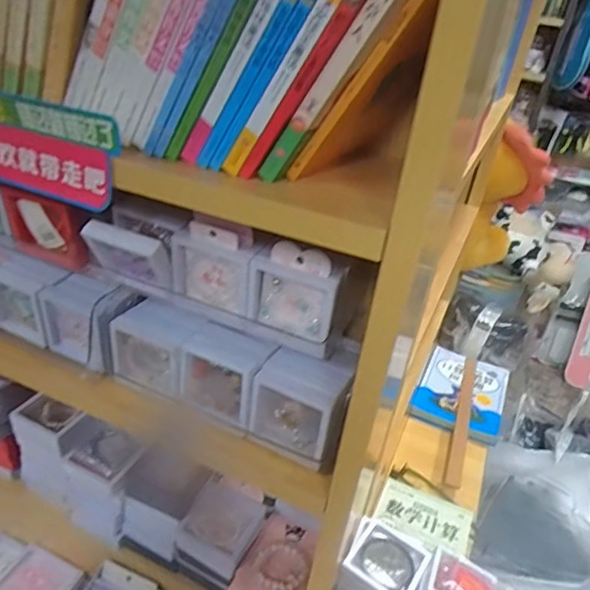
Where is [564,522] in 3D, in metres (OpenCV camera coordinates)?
(0.718, 0.605, 1.415)

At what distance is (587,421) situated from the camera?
175.1cm

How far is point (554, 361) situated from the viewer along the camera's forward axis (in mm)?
2646

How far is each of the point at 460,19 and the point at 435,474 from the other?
1071mm

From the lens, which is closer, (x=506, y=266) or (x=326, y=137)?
(x=326, y=137)

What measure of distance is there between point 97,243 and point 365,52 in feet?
1.137

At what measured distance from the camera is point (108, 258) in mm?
598

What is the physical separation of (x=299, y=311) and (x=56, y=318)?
1.092 feet

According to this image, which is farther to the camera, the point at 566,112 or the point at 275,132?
the point at 566,112

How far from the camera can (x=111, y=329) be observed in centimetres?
61.2

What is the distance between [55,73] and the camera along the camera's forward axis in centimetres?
50.9

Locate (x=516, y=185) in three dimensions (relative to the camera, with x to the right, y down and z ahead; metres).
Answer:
(0.564, -0.278, 1.352)

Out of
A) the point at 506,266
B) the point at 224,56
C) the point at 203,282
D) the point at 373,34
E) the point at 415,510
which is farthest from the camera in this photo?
the point at 506,266

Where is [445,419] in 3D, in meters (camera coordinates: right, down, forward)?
(0.378, 0.312, 1.334)

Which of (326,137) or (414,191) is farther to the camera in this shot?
(326,137)

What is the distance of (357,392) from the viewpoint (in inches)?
18.05

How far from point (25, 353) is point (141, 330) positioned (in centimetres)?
22.5

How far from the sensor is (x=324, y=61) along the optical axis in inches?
14.88

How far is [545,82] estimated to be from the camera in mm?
2416

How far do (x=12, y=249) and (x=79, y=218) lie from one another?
0.185 metres

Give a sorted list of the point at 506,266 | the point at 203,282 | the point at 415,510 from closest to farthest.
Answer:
the point at 203,282 < the point at 415,510 < the point at 506,266

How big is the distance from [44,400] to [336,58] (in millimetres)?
658

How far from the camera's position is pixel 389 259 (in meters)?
0.398
